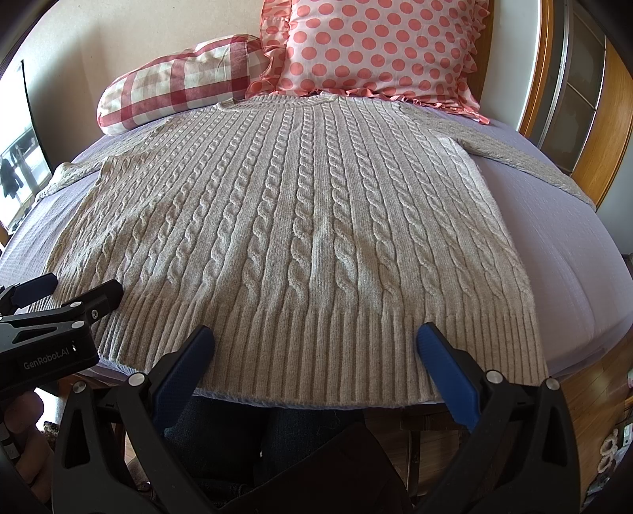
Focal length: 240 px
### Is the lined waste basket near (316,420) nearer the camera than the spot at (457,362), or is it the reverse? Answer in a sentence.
I can't see the lined waste basket here.

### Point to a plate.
I don't see any plate in this image.

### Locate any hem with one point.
(317,356)

